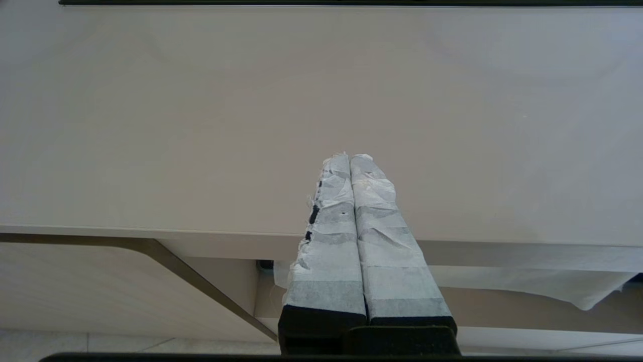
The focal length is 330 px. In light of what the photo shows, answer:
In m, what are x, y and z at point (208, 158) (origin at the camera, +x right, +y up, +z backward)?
(-0.092, 0.022, -0.266)

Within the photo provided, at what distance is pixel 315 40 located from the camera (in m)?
0.346

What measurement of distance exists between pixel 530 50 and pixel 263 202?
1.036 ft

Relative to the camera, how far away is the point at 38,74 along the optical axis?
319mm

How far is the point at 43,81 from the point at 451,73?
0.397 meters

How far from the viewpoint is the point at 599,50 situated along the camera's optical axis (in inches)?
13.17

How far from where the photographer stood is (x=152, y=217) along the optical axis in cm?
23.9

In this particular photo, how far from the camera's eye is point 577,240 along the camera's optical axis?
23.0 cm

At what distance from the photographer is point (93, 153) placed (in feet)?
0.879

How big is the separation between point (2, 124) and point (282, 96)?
0.245 meters

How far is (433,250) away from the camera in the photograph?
0.238 m

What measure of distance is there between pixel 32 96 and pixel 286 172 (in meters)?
0.257

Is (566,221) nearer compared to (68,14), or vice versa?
(566,221)

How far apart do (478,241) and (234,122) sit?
0.713ft

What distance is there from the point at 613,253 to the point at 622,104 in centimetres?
15.3

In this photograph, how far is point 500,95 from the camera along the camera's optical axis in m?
0.302

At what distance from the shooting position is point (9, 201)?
24.4cm

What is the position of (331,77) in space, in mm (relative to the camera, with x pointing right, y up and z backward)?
(9, 104, -316)

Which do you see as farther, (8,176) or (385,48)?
(385,48)

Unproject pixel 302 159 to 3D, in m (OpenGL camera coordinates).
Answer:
(-0.016, 0.021, -0.265)

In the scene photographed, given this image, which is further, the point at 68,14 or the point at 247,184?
the point at 68,14
